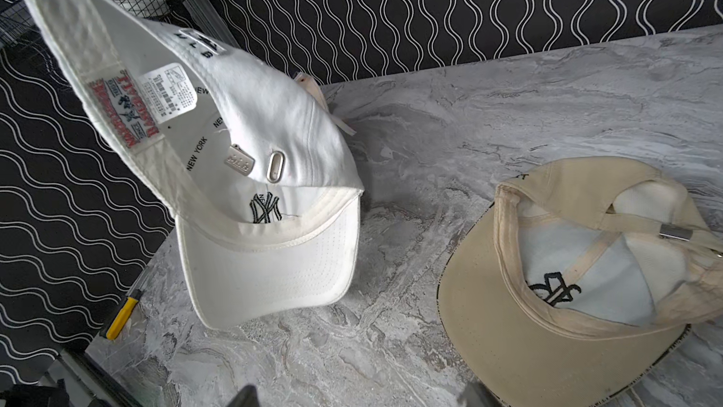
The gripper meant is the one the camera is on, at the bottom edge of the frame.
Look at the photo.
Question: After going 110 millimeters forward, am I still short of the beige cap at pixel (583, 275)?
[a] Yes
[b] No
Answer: a

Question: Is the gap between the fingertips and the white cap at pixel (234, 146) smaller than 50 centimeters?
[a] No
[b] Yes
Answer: b

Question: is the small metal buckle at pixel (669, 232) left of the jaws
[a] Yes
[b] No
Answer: b

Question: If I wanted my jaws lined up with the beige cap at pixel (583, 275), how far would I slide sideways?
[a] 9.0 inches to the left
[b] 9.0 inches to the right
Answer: b

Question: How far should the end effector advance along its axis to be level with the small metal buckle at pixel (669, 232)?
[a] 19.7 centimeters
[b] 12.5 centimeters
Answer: a

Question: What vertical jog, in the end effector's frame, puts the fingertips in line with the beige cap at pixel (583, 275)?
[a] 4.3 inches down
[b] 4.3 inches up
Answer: a

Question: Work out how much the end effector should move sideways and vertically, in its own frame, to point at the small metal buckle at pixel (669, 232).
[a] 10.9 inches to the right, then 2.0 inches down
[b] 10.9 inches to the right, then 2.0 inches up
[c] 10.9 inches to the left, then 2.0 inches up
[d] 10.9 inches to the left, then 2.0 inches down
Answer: a

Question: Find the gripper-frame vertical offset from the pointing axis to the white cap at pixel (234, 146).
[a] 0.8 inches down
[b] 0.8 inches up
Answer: b

